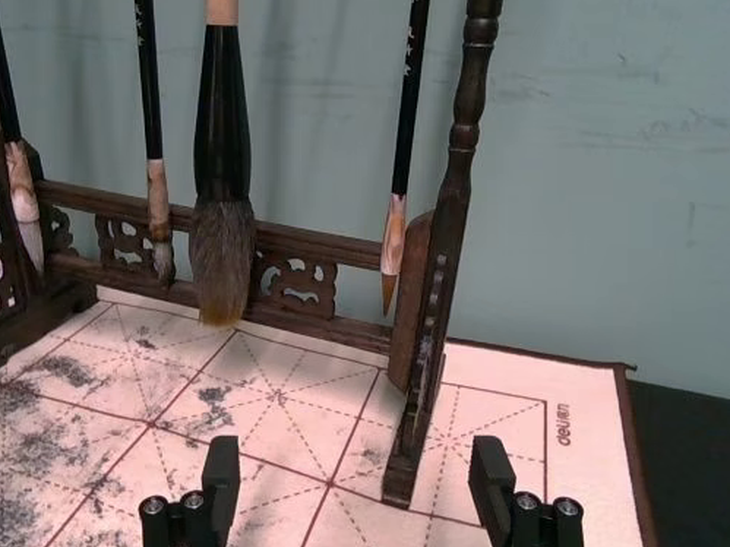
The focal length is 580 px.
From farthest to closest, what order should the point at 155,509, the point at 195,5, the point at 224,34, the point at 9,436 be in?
the point at 195,5 > the point at 9,436 > the point at 224,34 > the point at 155,509

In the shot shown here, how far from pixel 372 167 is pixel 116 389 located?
205 mm

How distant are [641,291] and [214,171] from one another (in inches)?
10.52

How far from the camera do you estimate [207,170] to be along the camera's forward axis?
9.75 inches

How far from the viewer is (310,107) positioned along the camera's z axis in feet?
1.18

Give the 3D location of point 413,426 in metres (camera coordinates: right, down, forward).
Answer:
(0.022, 0.070, 0.265)

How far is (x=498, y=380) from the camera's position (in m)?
0.35

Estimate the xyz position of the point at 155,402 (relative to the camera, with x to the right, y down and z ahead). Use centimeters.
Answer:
(-11.6, 7.2, 31.1)

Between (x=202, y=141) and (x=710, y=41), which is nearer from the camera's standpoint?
(x=202, y=141)

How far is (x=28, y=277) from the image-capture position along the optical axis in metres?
0.34

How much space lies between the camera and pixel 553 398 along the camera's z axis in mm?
342

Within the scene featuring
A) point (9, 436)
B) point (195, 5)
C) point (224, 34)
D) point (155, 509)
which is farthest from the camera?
point (195, 5)

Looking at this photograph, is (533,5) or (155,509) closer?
(155,509)

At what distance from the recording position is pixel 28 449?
275 millimetres

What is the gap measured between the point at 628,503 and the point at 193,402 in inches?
8.82

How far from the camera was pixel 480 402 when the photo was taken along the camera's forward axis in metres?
0.34

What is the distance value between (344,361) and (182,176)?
17.9cm

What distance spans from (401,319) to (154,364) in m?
0.16

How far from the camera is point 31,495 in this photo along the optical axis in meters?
0.25

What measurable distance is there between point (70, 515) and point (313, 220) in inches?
8.96

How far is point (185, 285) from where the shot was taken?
12.28 inches

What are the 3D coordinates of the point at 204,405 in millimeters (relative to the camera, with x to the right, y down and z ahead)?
(-89, 73, 314)

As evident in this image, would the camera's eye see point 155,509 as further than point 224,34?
No
